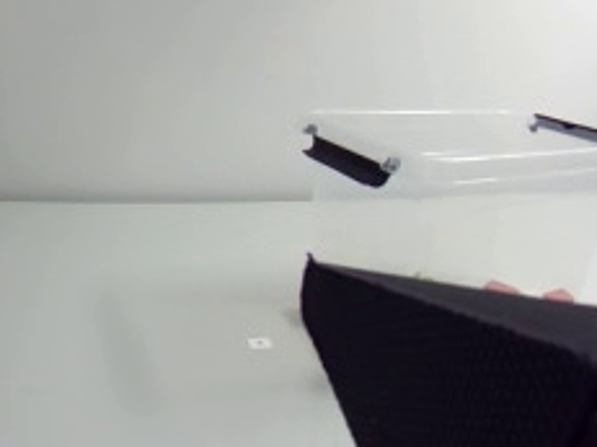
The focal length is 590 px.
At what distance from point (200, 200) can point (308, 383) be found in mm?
450

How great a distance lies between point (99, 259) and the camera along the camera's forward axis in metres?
0.592

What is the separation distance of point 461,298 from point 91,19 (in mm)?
725

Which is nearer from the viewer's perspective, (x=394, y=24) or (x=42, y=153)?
(x=42, y=153)

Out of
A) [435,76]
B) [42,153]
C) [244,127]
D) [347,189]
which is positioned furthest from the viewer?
[435,76]

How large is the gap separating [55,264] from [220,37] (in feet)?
1.253

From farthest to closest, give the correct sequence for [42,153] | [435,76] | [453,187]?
[435,76] → [42,153] → [453,187]

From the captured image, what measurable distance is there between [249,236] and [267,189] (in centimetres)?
16.1

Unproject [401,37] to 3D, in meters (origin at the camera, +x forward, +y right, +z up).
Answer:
(0.851, 0.166, 0.270)

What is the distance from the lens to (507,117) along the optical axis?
60.8cm

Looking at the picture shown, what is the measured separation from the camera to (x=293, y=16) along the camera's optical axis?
2.565ft

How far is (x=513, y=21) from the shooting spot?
3.012ft

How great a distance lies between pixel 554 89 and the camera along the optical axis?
3.271 feet

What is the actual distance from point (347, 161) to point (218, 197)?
1.473ft

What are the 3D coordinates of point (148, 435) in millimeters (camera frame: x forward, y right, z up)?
(351, -87, -138)

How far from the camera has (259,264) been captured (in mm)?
635

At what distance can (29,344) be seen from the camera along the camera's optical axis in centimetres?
42.1

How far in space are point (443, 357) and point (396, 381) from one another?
0.012 meters

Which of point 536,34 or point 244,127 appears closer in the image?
point 244,127

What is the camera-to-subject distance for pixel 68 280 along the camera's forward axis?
1.759ft

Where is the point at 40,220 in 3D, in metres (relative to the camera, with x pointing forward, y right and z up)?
(0.671, -0.315, -0.002)

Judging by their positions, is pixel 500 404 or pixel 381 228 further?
pixel 381 228

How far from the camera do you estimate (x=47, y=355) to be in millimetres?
412
